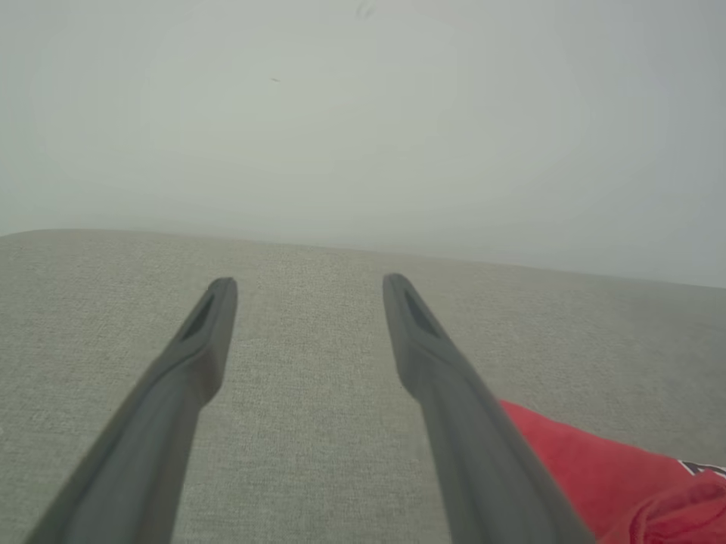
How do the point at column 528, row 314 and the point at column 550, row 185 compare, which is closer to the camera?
the point at column 528, row 314
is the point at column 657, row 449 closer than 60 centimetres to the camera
yes
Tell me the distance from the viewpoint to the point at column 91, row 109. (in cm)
48.5 centimetres
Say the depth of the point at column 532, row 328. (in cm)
35.5 centimetres
